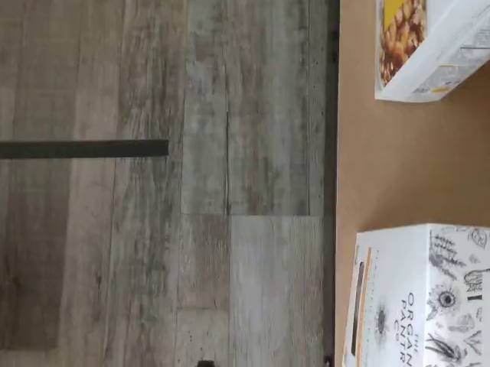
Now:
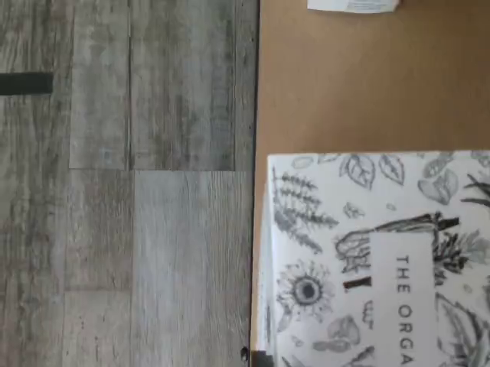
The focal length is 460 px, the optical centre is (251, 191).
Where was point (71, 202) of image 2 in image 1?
[182, 240]
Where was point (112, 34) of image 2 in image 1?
[214, 110]
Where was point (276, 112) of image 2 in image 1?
[352, 175]
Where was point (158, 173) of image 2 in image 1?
[249, 218]
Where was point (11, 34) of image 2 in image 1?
[136, 110]
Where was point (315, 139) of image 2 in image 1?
[382, 195]
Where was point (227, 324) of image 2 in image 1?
[305, 339]
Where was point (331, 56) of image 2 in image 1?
[393, 134]
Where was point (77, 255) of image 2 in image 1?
[187, 282]
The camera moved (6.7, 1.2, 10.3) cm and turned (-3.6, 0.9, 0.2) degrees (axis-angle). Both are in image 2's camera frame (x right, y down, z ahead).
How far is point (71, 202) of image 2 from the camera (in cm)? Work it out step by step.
Match in image 1: (182, 240)
Lens distortion: small
With the camera's turn undone = (182, 240) rotated by (3.6, -0.9, -0.2) degrees = (175, 211)
Parallax in x = 175 - 71 = 104 px
Pixels from centre = 175 - 251 = -76 px
Depth = (focal length * move right - pixels from centre * move ahead) / parallax = (460 * 6.7 - (-76) * 10.3) / 104 = (3082 - (-782.8)) / 104 = 3864.8 / 104 = 37.2 cm
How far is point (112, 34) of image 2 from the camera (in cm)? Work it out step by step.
Match in image 1: (214, 110)
Lens distortion: small
With the camera's turn undone = (214, 110) rotated by (3.6, -0.9, -0.2) degrees = (206, 80)
Parallax in x = 206 - 112 = 94 px
Pixels from centre = 206 - 251 = -45 px
Depth = (focal length * move right - pixels from centre * move ahead) / parallax = (460 * 6.7 - (-45) * 10.3) / 94 = (3082 - (-463.5)) / 94 = 3545.5 / 94 = 37.7 cm
